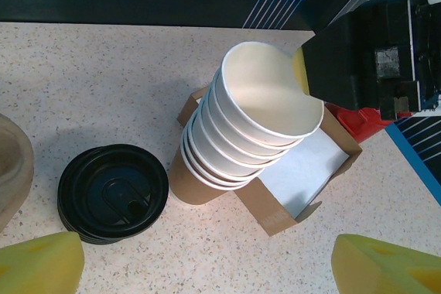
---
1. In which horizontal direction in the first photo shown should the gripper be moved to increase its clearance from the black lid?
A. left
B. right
B. right
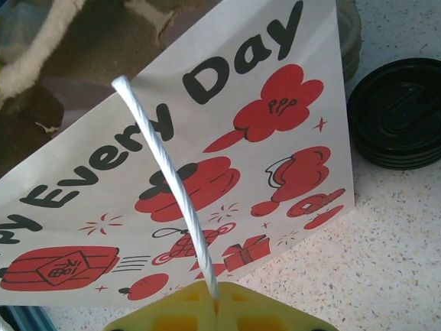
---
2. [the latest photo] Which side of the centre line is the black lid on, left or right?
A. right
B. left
A. right
